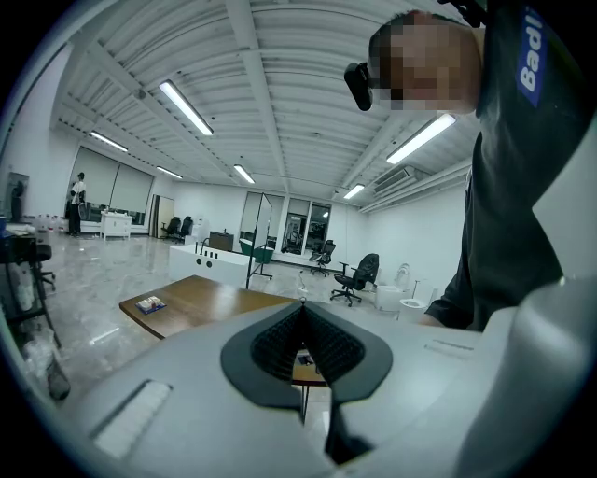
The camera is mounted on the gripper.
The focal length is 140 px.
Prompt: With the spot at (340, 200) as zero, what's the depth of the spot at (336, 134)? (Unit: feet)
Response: -8.2 feet

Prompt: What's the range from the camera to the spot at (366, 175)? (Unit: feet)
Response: 10.1 feet

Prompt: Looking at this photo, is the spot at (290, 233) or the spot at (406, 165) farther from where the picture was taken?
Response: the spot at (290, 233)

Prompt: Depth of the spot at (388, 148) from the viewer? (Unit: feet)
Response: 6.4 feet

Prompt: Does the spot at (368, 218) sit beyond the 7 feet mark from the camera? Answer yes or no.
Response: yes

